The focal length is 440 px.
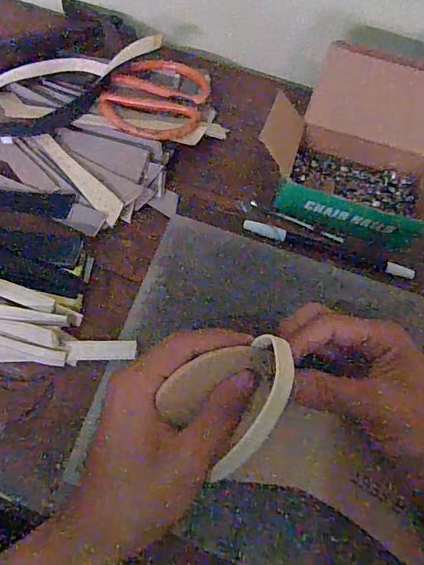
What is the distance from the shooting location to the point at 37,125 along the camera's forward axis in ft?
1.217

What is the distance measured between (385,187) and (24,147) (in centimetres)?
32.9

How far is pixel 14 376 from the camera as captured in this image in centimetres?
32.7

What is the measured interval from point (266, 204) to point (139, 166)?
12.2cm

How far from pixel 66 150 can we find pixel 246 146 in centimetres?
17.2

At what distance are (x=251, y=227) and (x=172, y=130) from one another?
0.111 metres

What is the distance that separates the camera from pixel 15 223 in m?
0.354

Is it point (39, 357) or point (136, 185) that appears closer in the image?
point (39, 357)

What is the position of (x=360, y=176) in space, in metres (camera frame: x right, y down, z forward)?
(0.136, -0.102, 0.419)

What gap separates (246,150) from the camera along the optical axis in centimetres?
41.8

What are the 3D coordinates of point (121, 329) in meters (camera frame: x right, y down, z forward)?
(-0.070, 0.034, 0.334)

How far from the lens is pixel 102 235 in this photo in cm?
36.3

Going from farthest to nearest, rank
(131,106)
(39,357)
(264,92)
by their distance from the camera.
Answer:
1. (264,92)
2. (131,106)
3. (39,357)

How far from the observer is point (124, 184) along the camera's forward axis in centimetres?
36.9

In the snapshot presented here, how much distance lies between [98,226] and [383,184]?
0.852 ft

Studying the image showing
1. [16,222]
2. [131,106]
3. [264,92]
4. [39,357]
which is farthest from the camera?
[264,92]

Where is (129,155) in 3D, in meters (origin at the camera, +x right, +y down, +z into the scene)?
(-0.073, -0.114, 0.373)

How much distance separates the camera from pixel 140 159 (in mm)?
372

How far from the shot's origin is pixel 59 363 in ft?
1.059

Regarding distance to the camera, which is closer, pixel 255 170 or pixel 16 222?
pixel 16 222

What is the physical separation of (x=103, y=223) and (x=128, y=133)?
84 mm

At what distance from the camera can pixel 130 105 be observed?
1.281ft

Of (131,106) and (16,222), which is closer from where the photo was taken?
(16,222)
